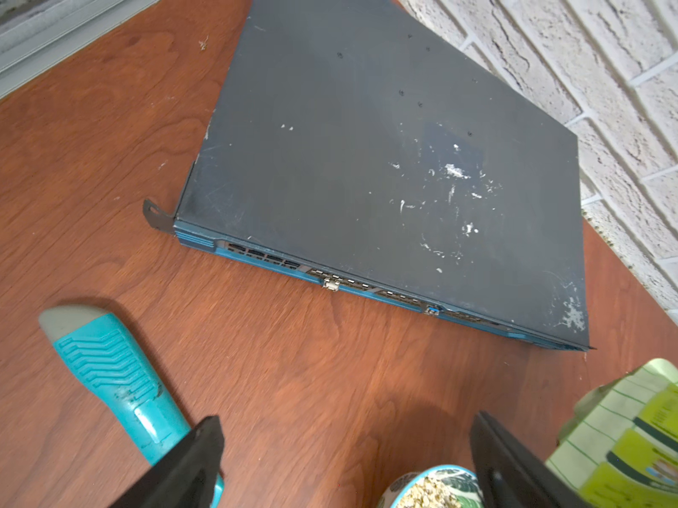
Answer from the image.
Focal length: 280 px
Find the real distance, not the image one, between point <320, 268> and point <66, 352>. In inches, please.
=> 6 in
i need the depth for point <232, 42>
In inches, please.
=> 11 in
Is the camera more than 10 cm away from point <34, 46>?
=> Yes
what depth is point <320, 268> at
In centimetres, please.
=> 22 cm
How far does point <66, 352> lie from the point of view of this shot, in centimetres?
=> 18 cm
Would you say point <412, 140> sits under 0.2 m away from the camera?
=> No
